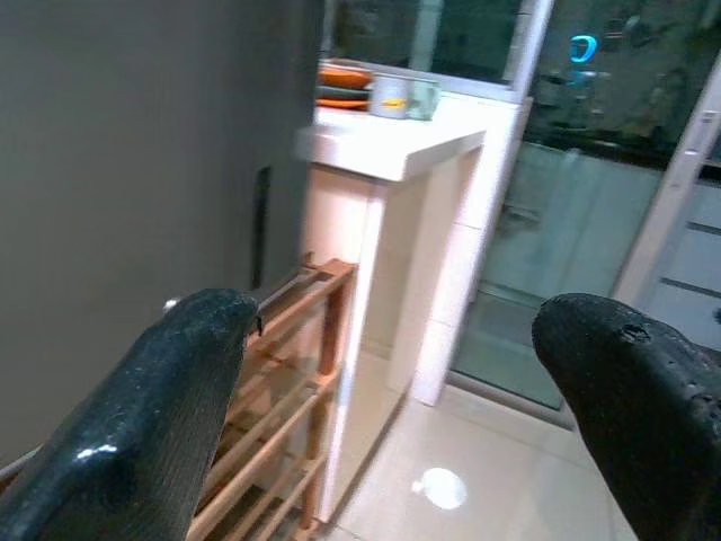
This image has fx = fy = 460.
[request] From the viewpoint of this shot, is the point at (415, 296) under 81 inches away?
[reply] yep
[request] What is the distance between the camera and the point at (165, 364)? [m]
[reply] 0.064 meters, roughly.
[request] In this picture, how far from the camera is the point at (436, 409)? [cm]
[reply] About 123.7 centimeters from the camera.
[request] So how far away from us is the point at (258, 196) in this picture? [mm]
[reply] Depth: 393 millimeters.
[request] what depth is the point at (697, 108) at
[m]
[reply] Maybe 0.933 meters.
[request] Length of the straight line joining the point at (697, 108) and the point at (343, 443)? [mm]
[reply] That's roughly 968 millimeters.
